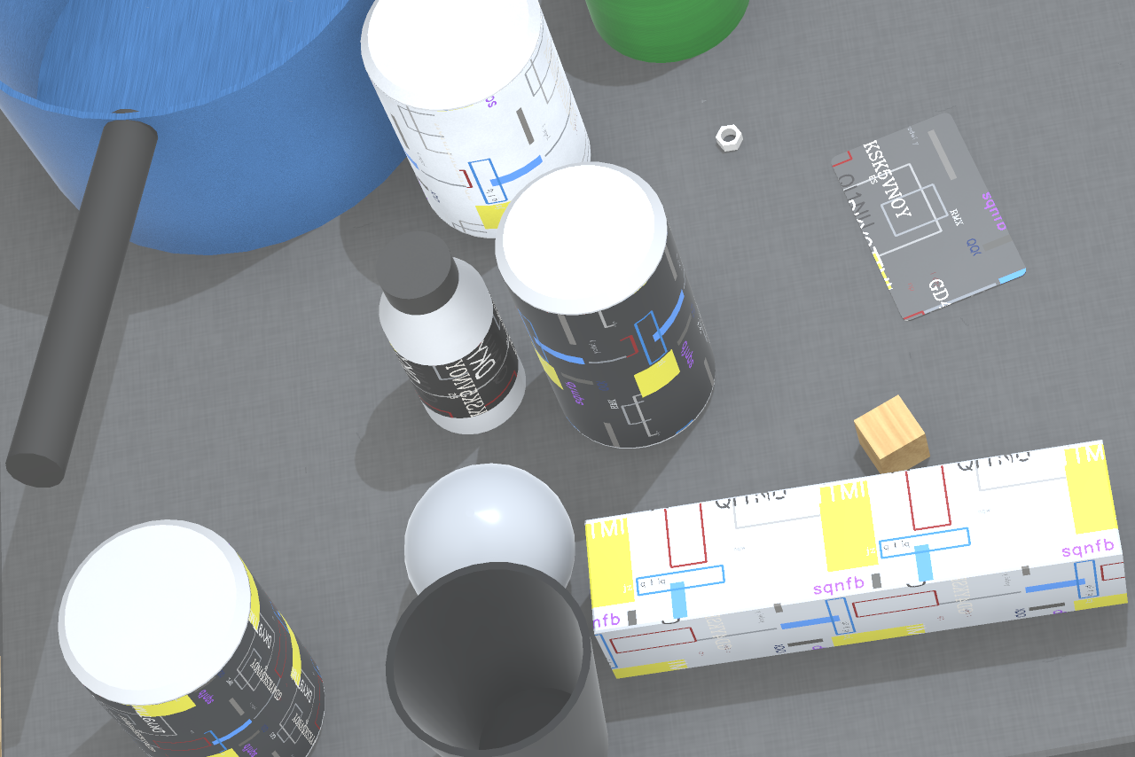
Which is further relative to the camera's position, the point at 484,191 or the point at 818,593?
the point at 484,191

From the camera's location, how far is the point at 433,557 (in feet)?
3.823

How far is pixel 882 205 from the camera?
4.149ft

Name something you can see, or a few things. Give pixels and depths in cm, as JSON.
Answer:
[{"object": "can", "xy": [473, 100], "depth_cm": 120.1}, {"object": "cup", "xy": [497, 667], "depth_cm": 117.4}]

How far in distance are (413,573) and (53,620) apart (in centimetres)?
17.2

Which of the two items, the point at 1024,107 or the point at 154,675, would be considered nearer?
the point at 154,675

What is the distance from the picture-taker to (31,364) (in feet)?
4.313

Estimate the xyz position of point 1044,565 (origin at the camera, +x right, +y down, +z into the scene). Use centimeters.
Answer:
(17.6, 6.9, 112.7)

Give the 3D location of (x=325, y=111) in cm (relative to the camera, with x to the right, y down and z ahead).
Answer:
(-9.9, -11.0, 125.8)

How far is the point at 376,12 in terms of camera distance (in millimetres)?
1226

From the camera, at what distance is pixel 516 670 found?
3.871ft

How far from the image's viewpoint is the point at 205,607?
111.7 centimetres

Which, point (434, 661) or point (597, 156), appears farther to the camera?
point (597, 156)

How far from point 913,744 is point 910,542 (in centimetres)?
7.8

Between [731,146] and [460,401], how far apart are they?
0.167m

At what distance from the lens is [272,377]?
1.287 metres

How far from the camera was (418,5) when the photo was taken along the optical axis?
122.4 centimetres

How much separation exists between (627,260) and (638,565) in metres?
0.118
